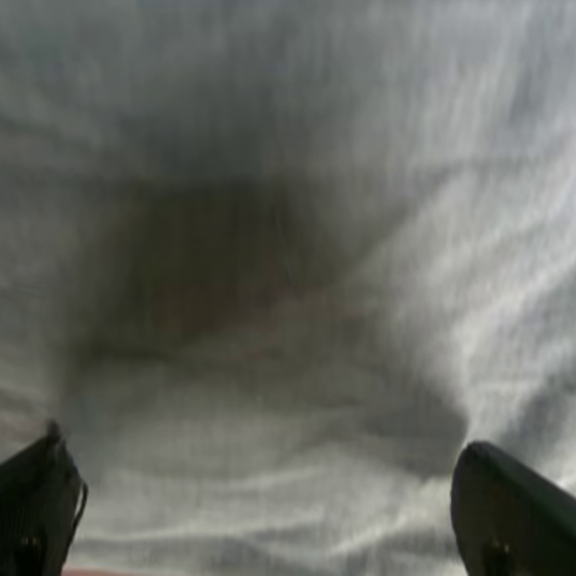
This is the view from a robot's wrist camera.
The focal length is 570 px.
How does the arm need to move the fingertips, in the gripper frame, to reach the light garment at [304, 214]?
1: right by 0.2 in, up by 1.8 in and back by 0.1 in
2: right by 0.2 in, down by 1.8 in and back by 0.1 in
Answer:
1
